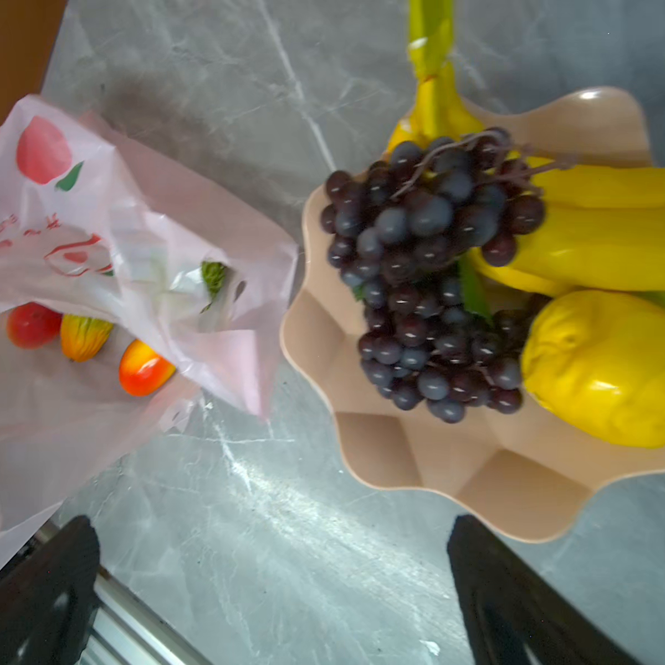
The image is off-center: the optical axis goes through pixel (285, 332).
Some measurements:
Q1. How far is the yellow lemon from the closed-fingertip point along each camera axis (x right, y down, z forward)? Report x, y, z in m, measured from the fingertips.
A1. [0.156, -0.034, 0.077]

